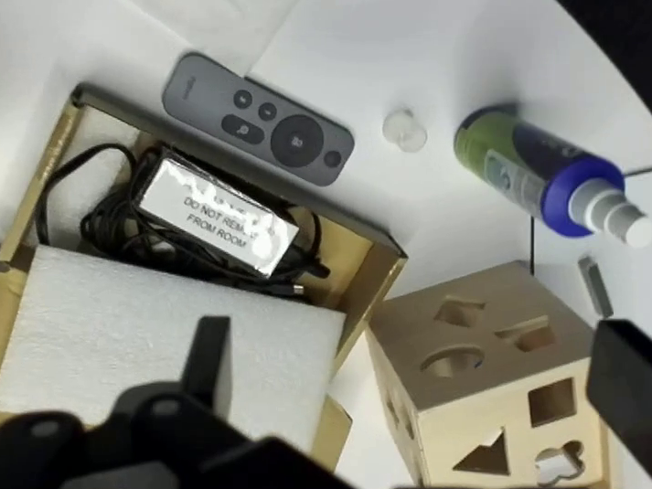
Edge to edge, how wide is the grey remote? [inches] Reply in plain English.
=> To fit around the grey remote, the fingers should spread 1.8 inches.
Roughly how long would you say the grey remote is? [inches] Reply in plain English.
=> At full length, the grey remote measures close to 5.5 inches.
